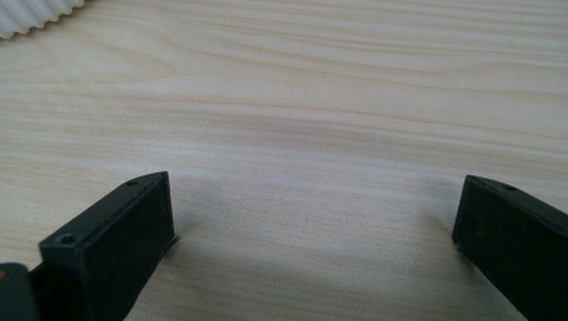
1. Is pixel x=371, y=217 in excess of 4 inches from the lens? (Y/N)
Y.
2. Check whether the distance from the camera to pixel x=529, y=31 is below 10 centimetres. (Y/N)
N.
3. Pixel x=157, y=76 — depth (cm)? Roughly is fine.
Roughly 16 centimetres.
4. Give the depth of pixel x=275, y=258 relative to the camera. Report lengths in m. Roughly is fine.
Roughly 0.12 metres.
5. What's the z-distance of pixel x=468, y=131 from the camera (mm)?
Roughly 139 millimetres.
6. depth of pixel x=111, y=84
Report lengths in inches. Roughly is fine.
Roughly 6 inches.
